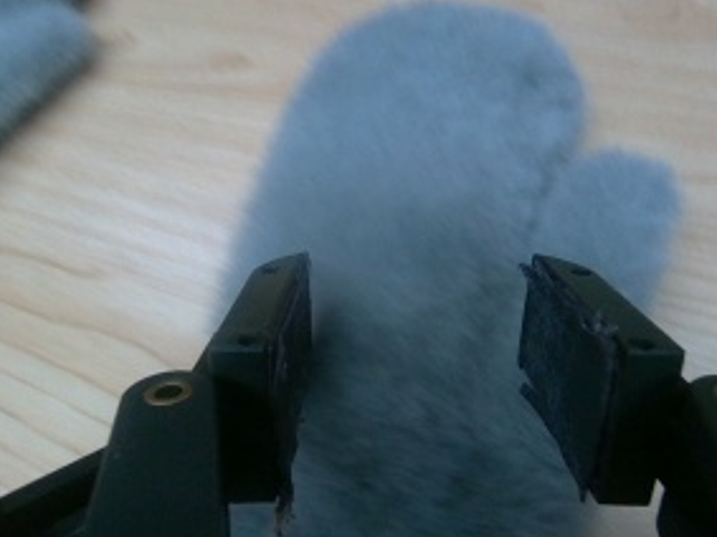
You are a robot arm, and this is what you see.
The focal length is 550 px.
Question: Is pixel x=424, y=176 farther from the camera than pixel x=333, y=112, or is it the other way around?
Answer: Pixel x=333, y=112.

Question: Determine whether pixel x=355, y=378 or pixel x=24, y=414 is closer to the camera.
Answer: Pixel x=355, y=378.

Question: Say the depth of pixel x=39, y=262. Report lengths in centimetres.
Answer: 16.5 centimeters.

